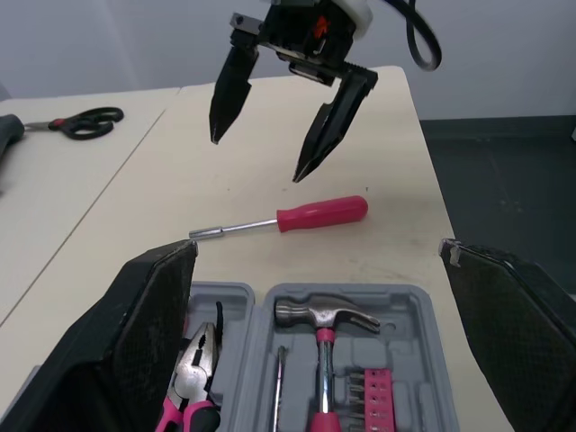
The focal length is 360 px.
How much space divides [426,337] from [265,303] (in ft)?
0.37

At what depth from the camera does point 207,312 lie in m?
0.28

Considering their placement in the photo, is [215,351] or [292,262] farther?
[292,262]

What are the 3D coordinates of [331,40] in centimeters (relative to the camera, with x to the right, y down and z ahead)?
(2.6, -10.9, 21.9)

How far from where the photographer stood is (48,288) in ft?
1.10

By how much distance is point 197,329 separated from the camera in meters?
0.27

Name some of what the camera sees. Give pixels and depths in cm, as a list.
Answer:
- hammer (320, 317): 24.8 cm

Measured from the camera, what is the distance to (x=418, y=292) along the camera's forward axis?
0.817 feet

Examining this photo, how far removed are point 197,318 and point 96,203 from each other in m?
0.23

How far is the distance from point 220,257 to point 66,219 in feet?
0.71

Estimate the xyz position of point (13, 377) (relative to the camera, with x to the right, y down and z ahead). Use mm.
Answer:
(-216, 126, 274)

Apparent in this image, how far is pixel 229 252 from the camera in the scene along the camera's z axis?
333 mm

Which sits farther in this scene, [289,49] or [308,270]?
[308,270]

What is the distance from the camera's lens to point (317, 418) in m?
0.20

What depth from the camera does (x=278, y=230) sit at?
13.62 inches

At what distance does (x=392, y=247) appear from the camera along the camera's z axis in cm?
31.2

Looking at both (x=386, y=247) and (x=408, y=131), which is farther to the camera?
(x=408, y=131)

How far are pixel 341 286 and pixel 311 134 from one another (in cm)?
11.2
